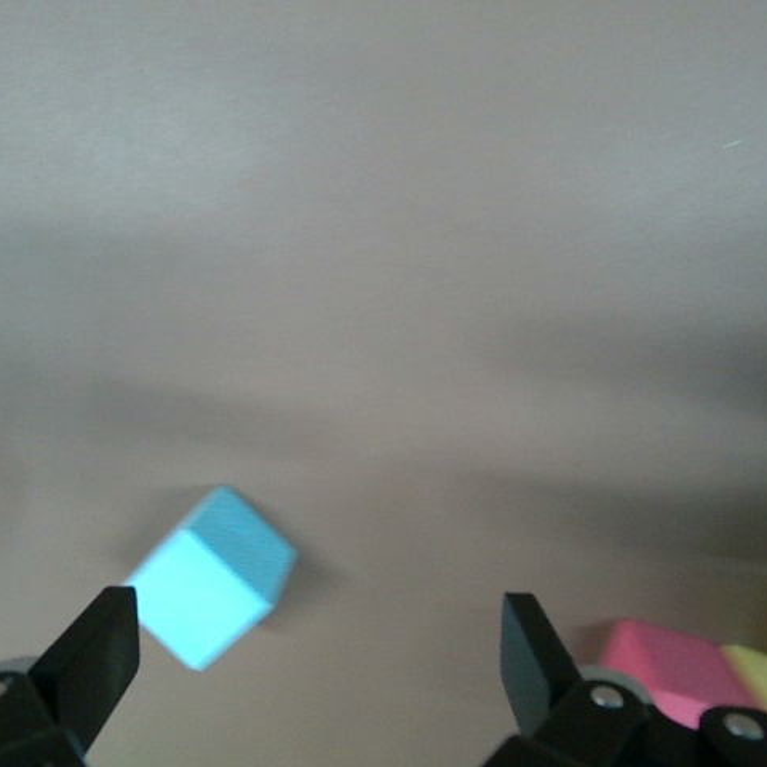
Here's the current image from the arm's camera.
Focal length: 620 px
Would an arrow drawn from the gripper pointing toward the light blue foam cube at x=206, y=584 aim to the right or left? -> Left.
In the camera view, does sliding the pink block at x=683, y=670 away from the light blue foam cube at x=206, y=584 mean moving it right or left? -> Right.
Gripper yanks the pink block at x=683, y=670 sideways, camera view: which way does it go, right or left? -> Left.
